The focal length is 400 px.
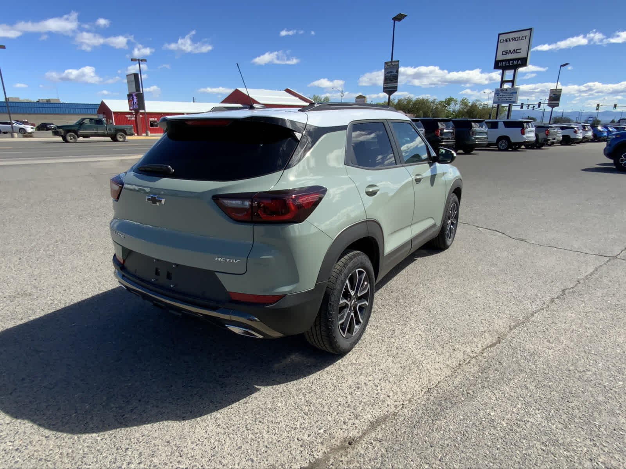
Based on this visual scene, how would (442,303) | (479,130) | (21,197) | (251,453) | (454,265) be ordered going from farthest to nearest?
(479,130) → (21,197) → (454,265) → (442,303) → (251,453)

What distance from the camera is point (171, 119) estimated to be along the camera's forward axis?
286 centimetres

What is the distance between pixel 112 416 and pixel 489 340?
275 cm

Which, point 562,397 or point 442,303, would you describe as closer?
point 562,397

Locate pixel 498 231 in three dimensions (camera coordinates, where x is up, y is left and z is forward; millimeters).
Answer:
(54, -2990, 6469)

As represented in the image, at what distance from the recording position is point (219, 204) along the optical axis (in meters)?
2.35

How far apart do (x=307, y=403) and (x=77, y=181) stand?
32.3 ft

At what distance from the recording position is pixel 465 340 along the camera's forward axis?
323 cm

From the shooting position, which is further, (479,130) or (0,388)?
(479,130)

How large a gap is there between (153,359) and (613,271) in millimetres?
5093

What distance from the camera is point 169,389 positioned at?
2.61 metres

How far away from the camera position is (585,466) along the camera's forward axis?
2.04 metres

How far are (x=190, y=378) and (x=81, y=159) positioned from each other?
51.8 ft

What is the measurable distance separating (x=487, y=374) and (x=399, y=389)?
66 centimetres

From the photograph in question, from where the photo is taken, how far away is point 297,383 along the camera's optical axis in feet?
8.87

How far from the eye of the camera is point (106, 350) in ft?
9.91

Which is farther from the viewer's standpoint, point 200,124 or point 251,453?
point 200,124

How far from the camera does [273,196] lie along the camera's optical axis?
229 centimetres

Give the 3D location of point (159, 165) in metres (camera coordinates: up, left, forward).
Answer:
(0.47, 1.05, 2.74)

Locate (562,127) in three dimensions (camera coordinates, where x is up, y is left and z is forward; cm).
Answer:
(876, -2045, 3281)

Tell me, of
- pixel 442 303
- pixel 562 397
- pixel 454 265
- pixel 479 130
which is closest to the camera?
pixel 562 397

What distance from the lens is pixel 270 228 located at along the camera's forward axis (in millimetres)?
2293

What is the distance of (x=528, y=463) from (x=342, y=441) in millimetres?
960
